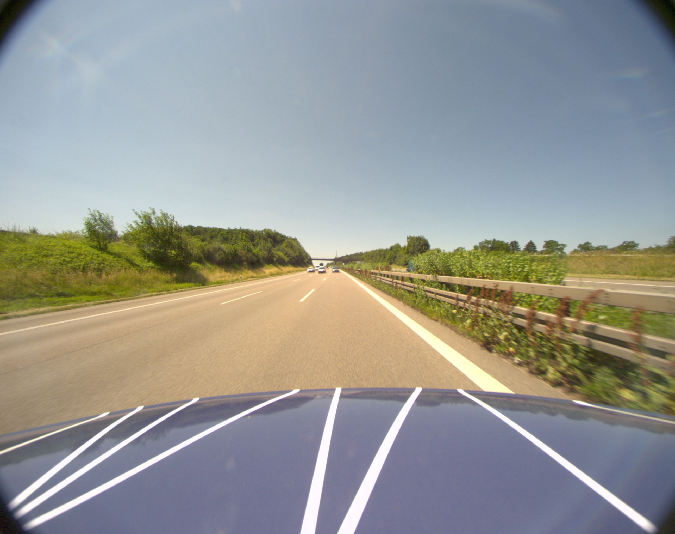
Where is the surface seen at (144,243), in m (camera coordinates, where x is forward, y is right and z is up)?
(25.04, -20.48, 2.72)

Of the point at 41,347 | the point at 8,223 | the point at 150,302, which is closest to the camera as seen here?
the point at 41,347

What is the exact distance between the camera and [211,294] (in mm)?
16874

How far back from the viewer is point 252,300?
1292 centimetres

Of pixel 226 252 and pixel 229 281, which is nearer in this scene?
pixel 229 281

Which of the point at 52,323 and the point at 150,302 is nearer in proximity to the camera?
the point at 52,323

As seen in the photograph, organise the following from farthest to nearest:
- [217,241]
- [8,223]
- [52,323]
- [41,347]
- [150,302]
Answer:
[217,241] → [8,223] → [150,302] → [52,323] → [41,347]

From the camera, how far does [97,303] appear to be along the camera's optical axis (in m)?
14.6

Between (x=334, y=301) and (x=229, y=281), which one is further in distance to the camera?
(x=229, y=281)

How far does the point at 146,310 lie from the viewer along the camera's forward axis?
35.5ft

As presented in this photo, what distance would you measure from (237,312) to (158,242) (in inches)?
871

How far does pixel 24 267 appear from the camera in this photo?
14.3 m

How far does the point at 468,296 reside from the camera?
631cm

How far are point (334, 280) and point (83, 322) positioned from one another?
2064 centimetres

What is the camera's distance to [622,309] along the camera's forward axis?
4.60 m

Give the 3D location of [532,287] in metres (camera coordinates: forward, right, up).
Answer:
(6.34, 5.17, -0.48)

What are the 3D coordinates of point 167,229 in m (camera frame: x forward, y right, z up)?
(25.51, -18.44, 4.34)

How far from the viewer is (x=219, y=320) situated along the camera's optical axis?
320 inches

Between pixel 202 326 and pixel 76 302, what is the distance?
44.3 ft

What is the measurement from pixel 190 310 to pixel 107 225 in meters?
18.3

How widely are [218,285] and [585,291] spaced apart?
2797cm

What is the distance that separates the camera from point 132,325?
7702mm

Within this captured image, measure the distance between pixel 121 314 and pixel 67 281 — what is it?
31.9ft
